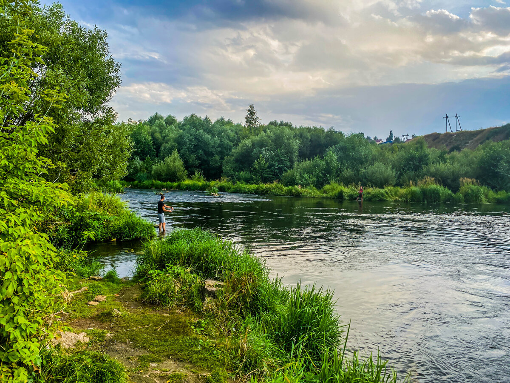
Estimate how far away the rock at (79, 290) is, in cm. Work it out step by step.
Endpoints: (72, 293), (87, 286)
Physical size: about 33.0 cm
Apparent size = sqrt((87 - 72)^2 + (293 - 286)^2) = 17 px
Focal length: about 340 px
Distance from the camera = focal length * physical size / apparent size = 340 * 33.0 / 17 = 660.0 cm
